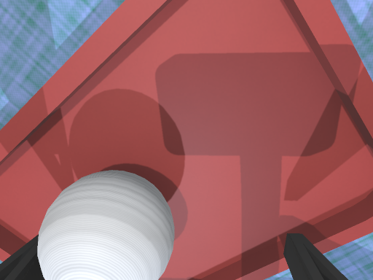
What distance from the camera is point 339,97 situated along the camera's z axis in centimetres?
8.3

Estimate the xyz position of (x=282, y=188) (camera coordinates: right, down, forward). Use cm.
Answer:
(3.7, 1.9, 9.9)

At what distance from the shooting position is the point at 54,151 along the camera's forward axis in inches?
3.85

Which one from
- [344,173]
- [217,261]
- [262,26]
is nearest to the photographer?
[262,26]

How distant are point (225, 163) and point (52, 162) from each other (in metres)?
0.068

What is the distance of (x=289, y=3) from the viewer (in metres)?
0.069

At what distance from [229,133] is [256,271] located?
0.207 feet

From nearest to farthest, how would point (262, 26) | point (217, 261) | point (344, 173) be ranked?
point (262, 26) → point (344, 173) → point (217, 261)

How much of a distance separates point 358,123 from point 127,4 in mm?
79

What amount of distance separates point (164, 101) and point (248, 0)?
39 millimetres

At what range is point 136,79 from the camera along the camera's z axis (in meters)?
0.084

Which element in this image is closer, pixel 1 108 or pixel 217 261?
pixel 1 108

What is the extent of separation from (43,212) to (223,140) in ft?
0.279

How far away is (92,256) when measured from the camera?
6.4cm

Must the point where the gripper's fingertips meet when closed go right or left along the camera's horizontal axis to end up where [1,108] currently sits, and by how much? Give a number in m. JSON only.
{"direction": "left", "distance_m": 0.063}

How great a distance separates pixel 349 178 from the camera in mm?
96

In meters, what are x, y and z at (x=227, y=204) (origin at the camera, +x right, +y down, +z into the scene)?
(0.017, 0.027, 0.105)

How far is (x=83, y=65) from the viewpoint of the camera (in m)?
0.075

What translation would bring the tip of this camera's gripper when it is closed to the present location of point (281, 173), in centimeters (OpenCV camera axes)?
(4.2, -2.4, 0.4)

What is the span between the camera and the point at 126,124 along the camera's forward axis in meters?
0.091

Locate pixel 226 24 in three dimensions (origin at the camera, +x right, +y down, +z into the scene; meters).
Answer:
(0.012, -0.034, 0.075)

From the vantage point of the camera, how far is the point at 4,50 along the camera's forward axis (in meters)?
0.085

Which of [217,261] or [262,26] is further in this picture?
[217,261]

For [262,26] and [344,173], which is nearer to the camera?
[262,26]

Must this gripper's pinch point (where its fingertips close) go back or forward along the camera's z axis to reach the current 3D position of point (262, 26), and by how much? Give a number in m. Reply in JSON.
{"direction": "back", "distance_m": 0.017}

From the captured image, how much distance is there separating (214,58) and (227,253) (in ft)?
0.284

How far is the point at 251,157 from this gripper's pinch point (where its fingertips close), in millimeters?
43
